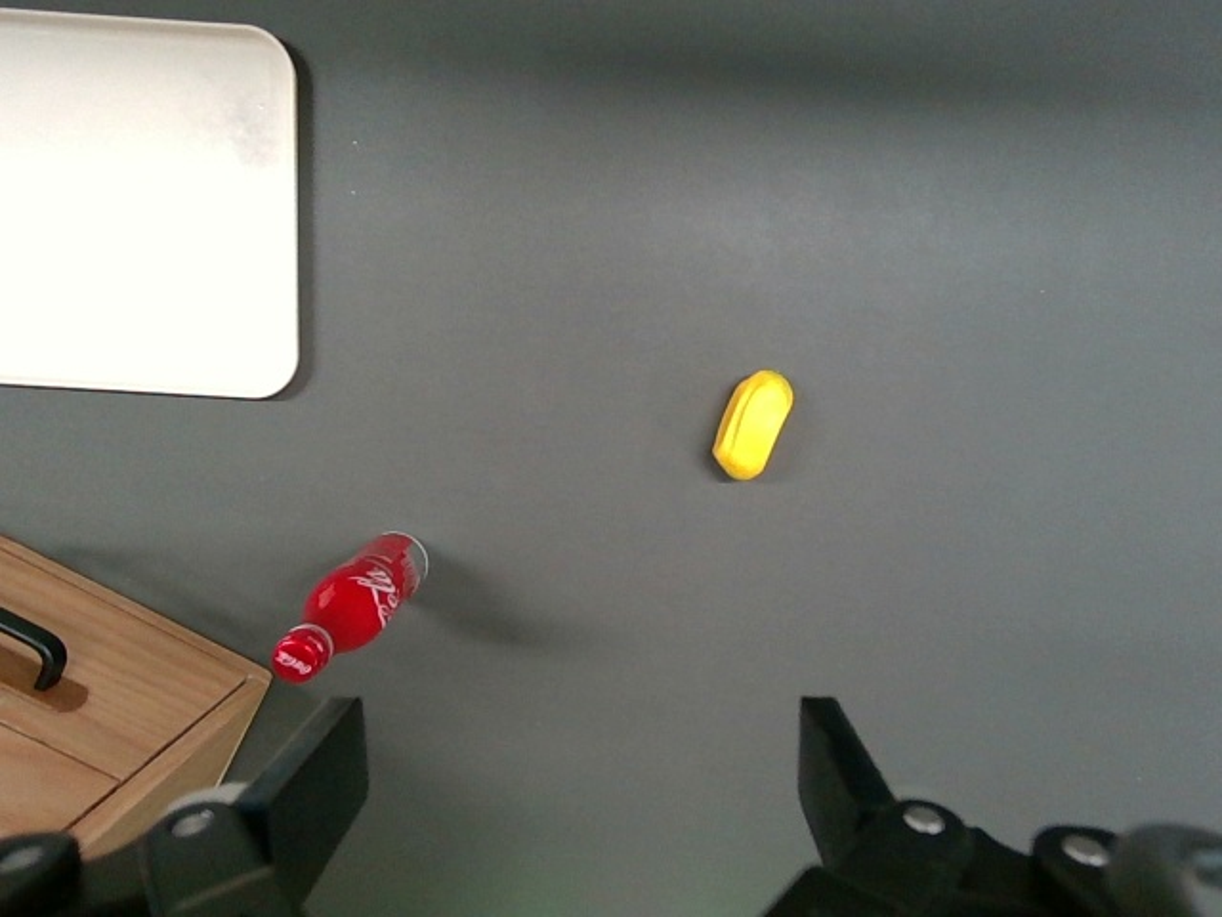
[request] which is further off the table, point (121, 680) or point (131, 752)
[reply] point (131, 752)
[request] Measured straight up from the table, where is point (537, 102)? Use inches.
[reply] 0.0
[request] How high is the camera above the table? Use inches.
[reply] 22.8
